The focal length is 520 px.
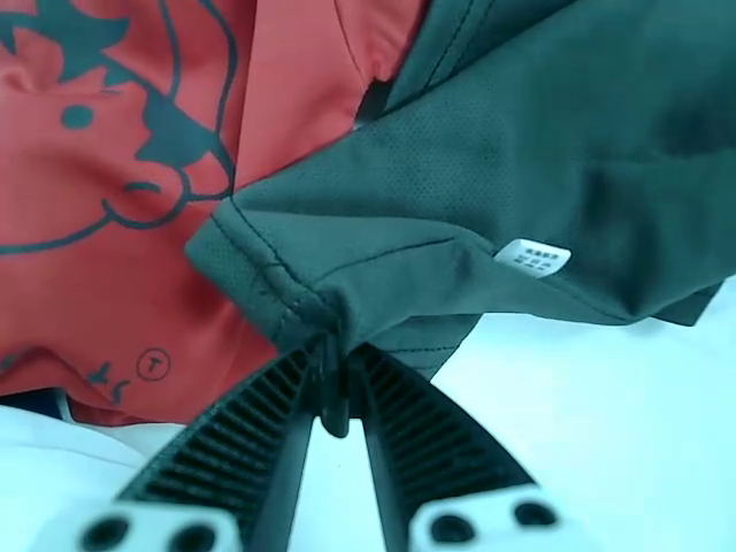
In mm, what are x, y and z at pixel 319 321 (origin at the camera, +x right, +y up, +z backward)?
(-14, -12, -140)

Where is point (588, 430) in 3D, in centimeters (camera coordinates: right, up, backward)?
(7.9, -5.6, -18.8)

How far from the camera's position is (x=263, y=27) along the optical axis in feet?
0.46

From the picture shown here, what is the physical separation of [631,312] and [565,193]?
0.152ft

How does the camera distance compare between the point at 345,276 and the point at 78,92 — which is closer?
the point at 345,276

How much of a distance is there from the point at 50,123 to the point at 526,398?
0.594 feet

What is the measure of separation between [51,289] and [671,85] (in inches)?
7.71

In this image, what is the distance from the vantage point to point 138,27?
0.559 feet

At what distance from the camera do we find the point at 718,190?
160mm

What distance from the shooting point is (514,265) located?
16.8 centimetres

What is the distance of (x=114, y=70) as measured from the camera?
0.568ft

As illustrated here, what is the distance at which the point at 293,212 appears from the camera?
15.4 cm

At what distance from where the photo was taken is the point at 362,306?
5.52 inches

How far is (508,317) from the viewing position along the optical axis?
187mm

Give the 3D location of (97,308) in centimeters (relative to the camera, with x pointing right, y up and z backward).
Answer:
(-8.4, -1.0, -16.1)

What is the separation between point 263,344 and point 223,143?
0.07m

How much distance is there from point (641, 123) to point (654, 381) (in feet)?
0.29

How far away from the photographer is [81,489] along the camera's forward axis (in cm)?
19.1

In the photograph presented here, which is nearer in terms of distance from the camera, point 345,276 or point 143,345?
point 345,276

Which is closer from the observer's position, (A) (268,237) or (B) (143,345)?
(A) (268,237)

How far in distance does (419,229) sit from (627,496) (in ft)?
0.42
